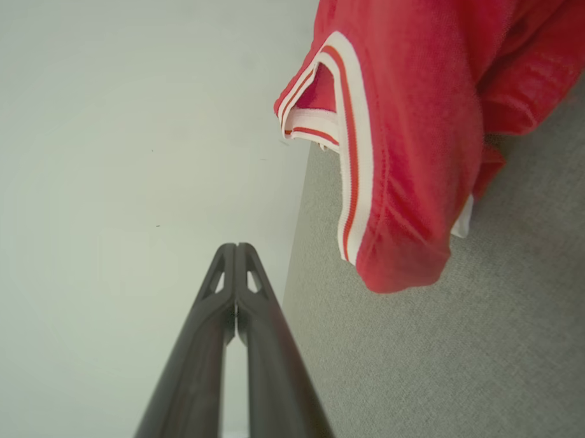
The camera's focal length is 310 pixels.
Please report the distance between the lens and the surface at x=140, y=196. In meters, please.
0.569
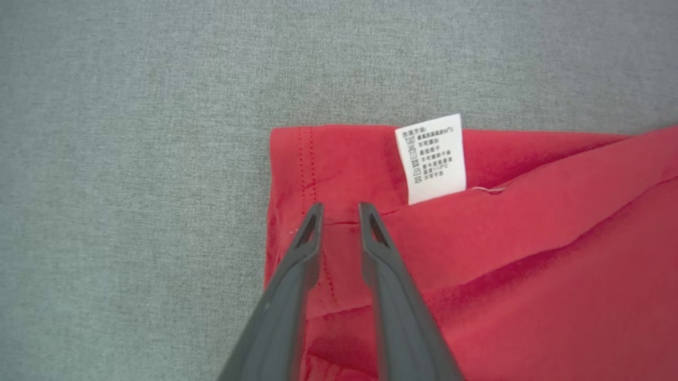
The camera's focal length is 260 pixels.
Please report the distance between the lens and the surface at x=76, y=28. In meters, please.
0.137
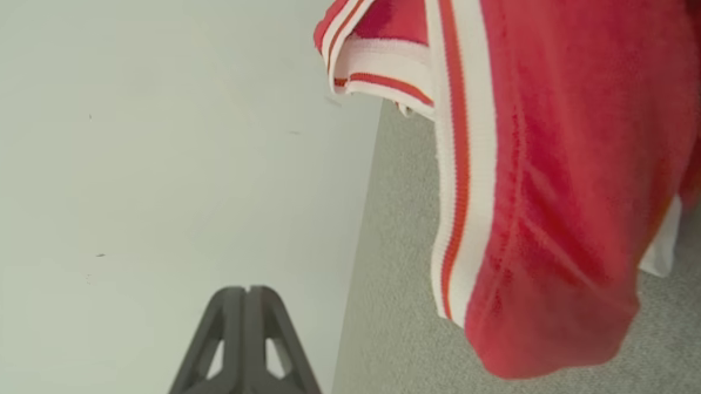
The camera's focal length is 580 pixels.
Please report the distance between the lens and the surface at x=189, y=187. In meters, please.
0.592
